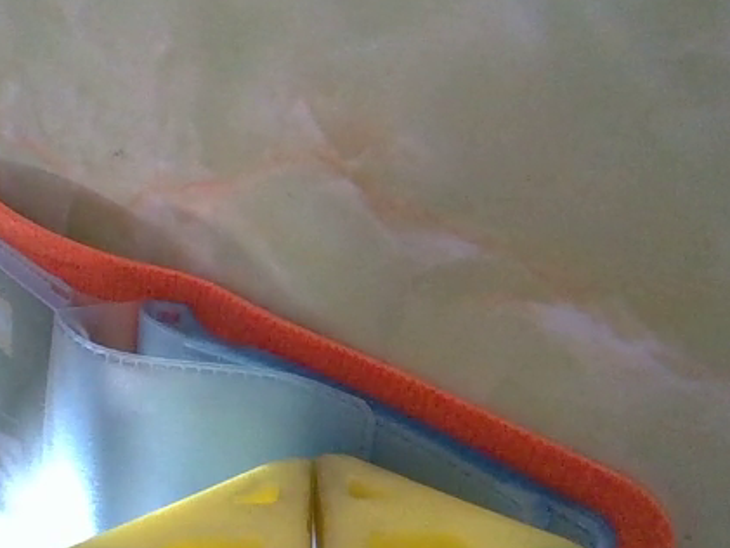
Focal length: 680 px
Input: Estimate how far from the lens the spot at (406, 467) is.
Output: 0.093 meters.
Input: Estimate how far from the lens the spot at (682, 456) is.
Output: 0.079 meters.
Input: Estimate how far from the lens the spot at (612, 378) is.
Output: 0.080 meters.
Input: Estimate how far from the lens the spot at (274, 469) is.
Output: 0.086 meters.
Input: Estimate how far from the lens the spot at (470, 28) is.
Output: 0.076 meters.
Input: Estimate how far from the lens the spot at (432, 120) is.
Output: 0.081 meters.
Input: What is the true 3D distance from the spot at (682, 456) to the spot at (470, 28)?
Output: 0.053 meters.
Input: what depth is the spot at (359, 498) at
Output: 0.080 meters.
